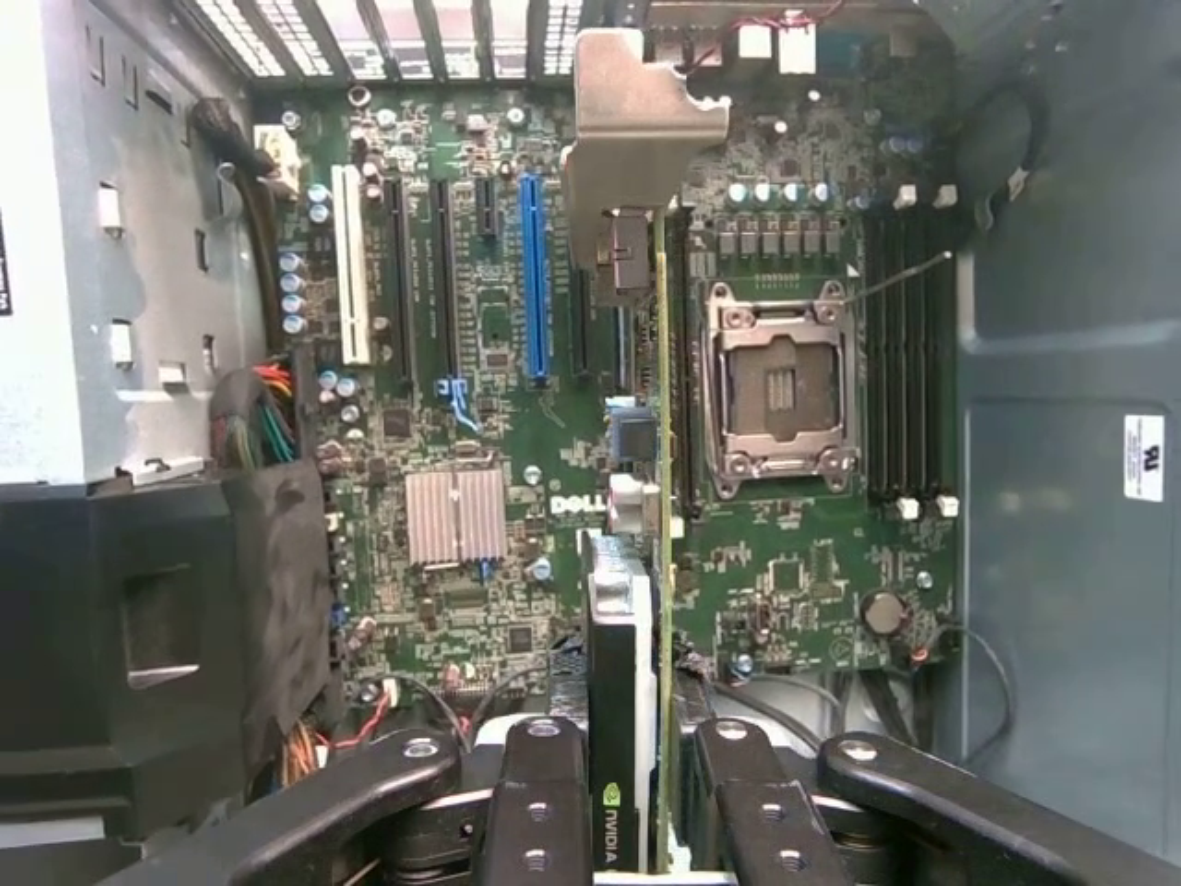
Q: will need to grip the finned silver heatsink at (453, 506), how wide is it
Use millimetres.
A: 44
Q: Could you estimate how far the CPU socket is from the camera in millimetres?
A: 349
